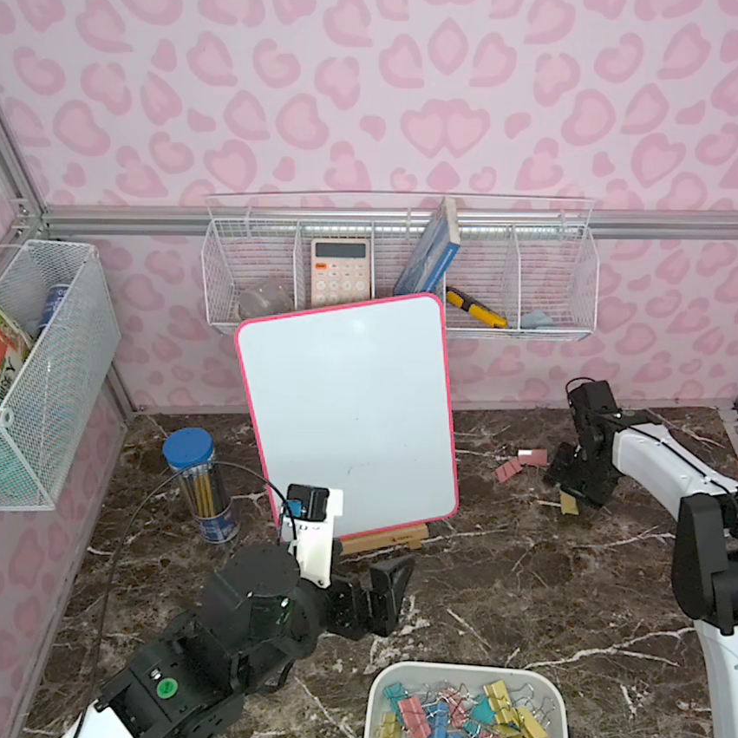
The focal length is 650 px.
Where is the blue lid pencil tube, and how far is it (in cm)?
(191, 452), 90.7 cm
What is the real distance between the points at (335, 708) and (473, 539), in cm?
33.8
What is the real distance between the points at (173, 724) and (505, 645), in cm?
56.5
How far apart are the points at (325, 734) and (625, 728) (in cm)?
39.6
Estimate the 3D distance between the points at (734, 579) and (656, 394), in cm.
68.8
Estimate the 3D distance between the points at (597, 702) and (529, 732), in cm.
13.4
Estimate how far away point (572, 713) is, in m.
0.869
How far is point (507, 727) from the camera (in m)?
0.834
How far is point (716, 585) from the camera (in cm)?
63.1
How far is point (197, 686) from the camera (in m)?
0.493
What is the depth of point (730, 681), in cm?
64.4
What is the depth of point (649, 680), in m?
0.896
